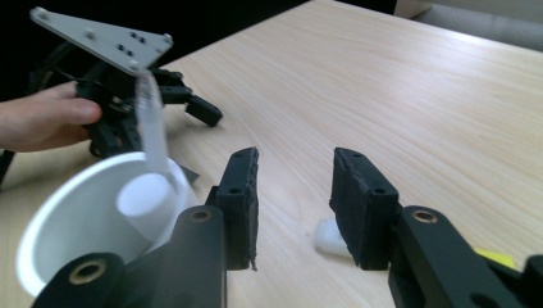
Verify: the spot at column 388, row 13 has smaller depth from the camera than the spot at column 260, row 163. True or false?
false

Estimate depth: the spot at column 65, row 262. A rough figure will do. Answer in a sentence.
Looking through the camera, the spot at column 65, row 262 is about 15 centimetres away.

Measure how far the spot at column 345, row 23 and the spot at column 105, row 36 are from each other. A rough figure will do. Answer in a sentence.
In the real scene, the spot at column 345, row 23 and the spot at column 105, row 36 are separated by 39 centimetres, point to point.

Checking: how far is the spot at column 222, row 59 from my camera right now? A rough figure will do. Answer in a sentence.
The camera's distance to the spot at column 222, row 59 comes out to 45 centimetres.

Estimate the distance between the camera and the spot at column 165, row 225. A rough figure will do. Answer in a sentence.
The spot at column 165, row 225 lies at roughly 14 centimetres from the camera.

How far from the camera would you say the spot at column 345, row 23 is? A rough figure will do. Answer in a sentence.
In this image, the depth of the spot at column 345, row 23 is roughly 47 centimetres.

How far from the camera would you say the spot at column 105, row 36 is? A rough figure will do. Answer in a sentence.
Relative to the camera, the spot at column 105, row 36 sits at a depth of 21 centimetres.

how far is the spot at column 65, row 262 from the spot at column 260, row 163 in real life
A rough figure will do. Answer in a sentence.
The real-world distance between the spot at column 260, row 163 and the spot at column 65, row 262 is approximately 17 centimetres.

